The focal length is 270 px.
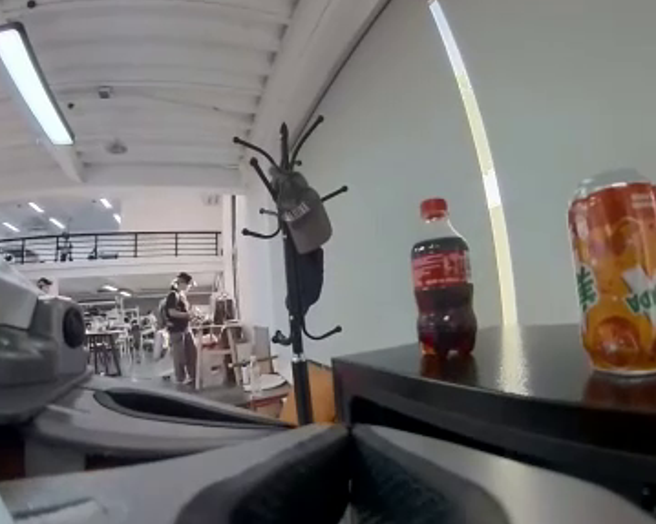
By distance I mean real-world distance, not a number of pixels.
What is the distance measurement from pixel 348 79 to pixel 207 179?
228.8 centimetres

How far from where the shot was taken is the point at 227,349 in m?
3.320

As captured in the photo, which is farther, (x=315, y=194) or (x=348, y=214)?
(x=348, y=214)

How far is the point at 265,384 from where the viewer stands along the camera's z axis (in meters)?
1.645

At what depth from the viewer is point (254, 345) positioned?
9.614 feet

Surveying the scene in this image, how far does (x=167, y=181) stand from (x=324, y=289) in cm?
249.5

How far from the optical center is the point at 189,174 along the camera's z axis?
3.062 metres

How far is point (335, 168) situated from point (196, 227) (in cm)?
389.9

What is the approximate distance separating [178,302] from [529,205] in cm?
424.5

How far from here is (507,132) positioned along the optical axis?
2.103 feet

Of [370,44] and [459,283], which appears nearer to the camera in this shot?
[459,283]

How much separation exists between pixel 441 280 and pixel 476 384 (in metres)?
0.114

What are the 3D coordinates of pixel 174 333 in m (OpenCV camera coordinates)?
(-2.199, 0.974, 3.599)

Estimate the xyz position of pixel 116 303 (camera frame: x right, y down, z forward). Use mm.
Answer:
(-3805, 671, 4284)

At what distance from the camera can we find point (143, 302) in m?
4.432

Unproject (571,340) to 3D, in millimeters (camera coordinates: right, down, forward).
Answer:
(254, 78, 219)

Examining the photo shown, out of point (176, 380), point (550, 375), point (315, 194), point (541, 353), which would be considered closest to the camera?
point (550, 375)

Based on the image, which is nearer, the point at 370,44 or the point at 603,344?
the point at 603,344

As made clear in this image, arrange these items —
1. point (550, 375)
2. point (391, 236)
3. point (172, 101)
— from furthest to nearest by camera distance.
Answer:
point (172, 101), point (391, 236), point (550, 375)

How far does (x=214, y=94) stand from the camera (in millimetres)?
2097

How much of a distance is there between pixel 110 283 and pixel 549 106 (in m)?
5.829

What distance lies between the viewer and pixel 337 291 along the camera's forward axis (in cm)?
153.1

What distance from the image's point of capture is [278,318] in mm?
2180
